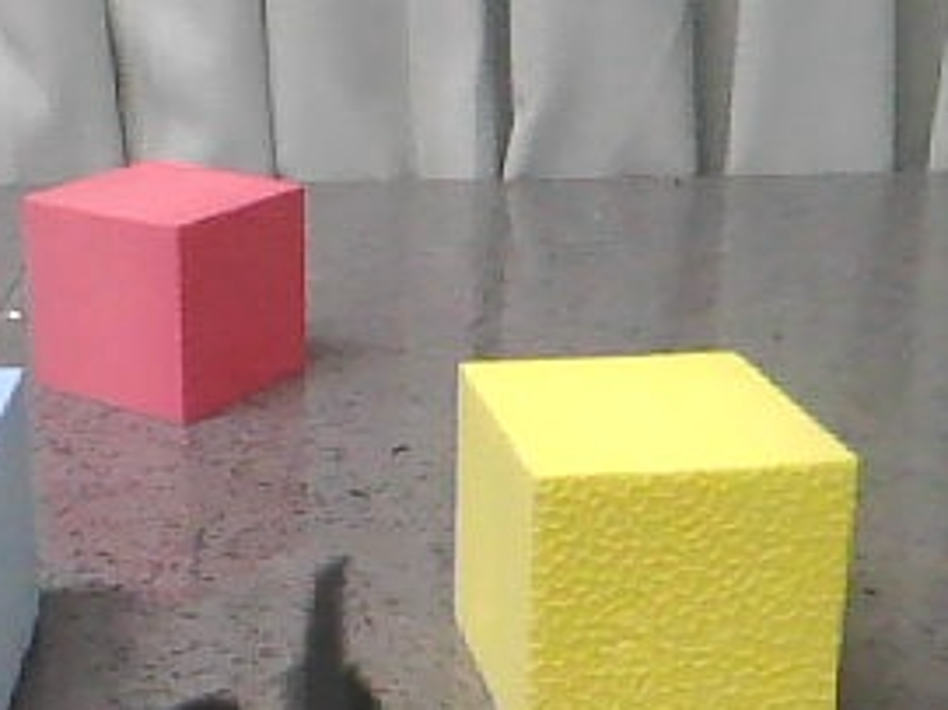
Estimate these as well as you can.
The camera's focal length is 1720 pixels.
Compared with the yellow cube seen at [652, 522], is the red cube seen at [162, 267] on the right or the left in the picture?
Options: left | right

left

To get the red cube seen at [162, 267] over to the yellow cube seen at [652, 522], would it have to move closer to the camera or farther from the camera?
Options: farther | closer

closer

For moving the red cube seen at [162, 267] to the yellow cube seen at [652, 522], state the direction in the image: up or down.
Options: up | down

down

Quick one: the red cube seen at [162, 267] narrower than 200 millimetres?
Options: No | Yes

Yes

